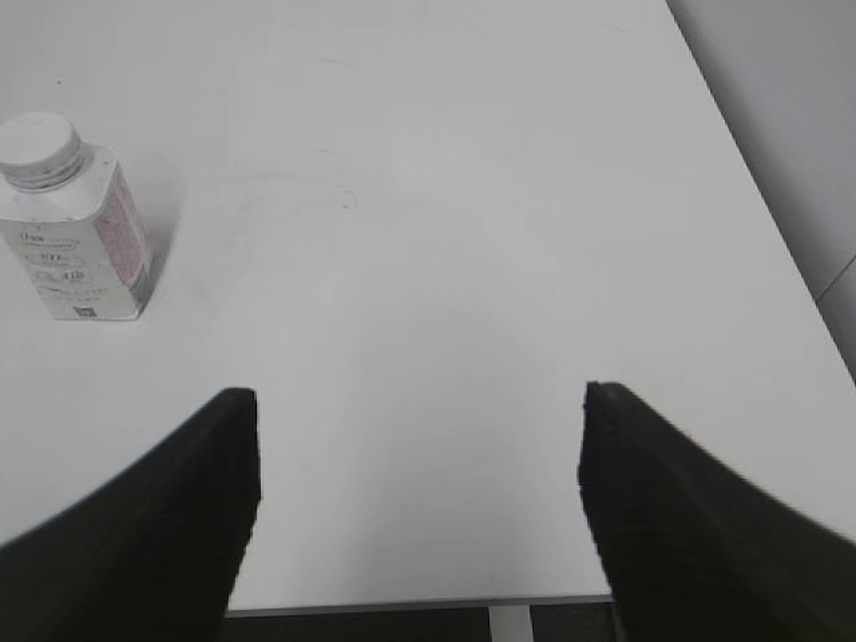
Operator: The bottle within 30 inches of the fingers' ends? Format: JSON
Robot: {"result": true}
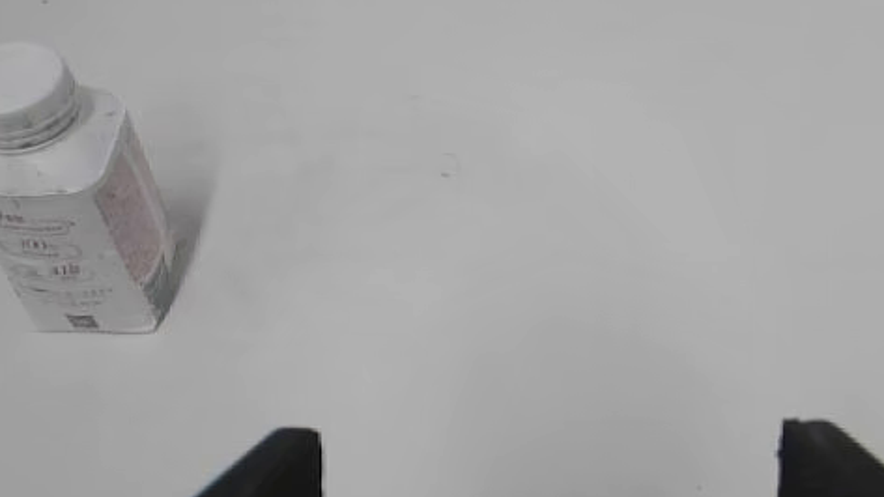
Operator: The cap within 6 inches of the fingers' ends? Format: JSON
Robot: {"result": false}
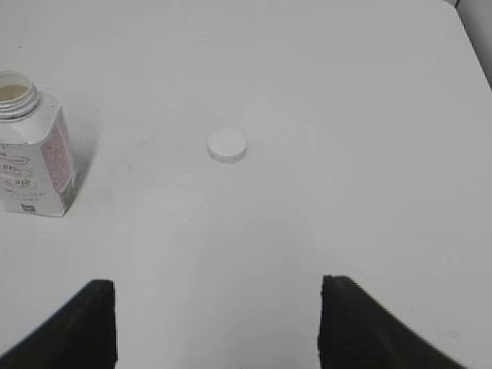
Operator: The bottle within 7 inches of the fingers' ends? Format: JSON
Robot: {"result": false}
